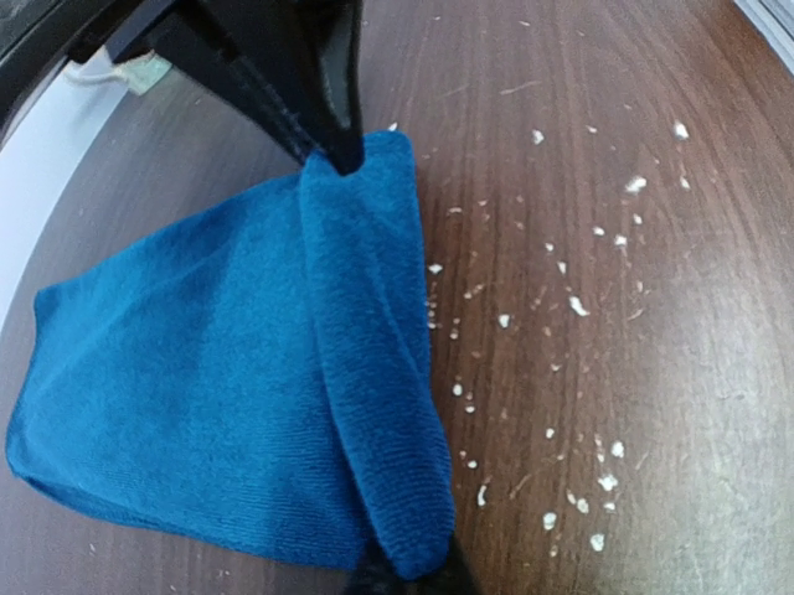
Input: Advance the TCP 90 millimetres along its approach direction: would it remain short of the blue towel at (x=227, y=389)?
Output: Nope.
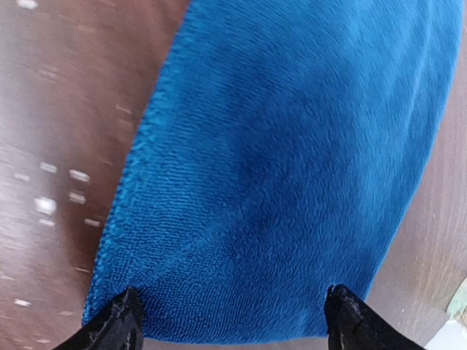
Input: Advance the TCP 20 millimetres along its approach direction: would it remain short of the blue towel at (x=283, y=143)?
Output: Yep.
